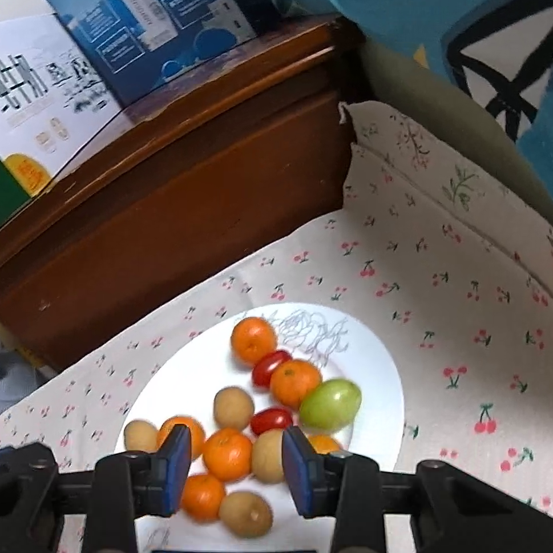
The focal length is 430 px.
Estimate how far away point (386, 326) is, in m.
0.271
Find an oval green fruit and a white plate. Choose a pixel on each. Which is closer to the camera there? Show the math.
Oval green fruit: pixel (331, 406), depth ~ 22.1 cm
White plate: pixel (325, 336), depth ~ 27.8 cm
Comparison: 22.1 < 27.8
Answer: oval green fruit
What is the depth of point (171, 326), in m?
0.394
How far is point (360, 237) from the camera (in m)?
0.340
